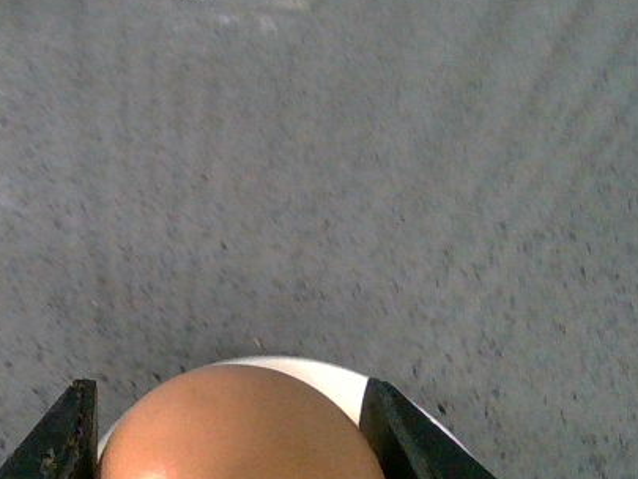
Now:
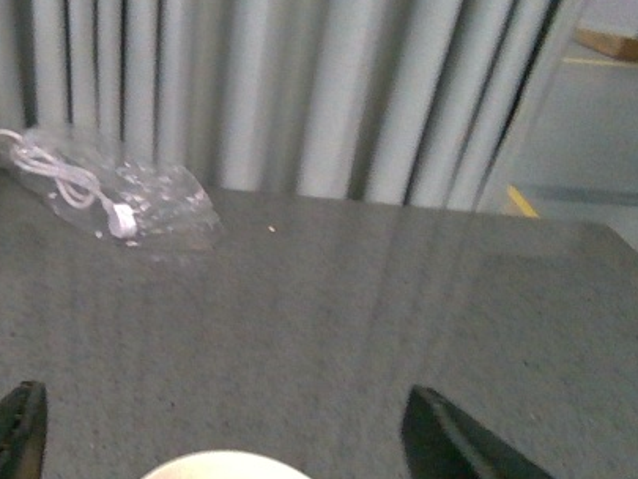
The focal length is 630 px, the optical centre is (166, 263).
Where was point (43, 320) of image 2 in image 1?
[49, 103]
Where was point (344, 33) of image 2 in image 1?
out of view
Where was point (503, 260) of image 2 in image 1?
out of view
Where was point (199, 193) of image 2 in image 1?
out of view
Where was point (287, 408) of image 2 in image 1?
[400, 267]
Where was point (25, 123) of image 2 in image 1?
out of view
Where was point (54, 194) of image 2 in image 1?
out of view
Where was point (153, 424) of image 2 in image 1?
[190, 275]
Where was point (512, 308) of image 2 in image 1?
out of view
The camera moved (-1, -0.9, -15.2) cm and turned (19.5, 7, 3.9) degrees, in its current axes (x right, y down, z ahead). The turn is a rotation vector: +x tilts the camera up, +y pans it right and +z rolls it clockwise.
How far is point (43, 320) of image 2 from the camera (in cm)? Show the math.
Match in image 1: (49, 103)
Lens distortion: small
With the camera's turn undone = (49, 103) rotated by (-19.5, -7, -3.9) degrees = (-33, 330)
Disparity in x = -33 - 43 = -76 px
Pixels from centre = -33 - 166 = -199 px
Depth = (focal length * move right - pixels from centre * move ahead) / disparity = (630 * (-1) - (-199) * (-15.2)) / (-76) = (-630 - 3024.8) / (-76) = -3654.8 / (-76) = 48.1 cm
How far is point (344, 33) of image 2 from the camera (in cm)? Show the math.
Match in image 1: out of view, so can't triangulate
Depth ≈ 61.8 cm
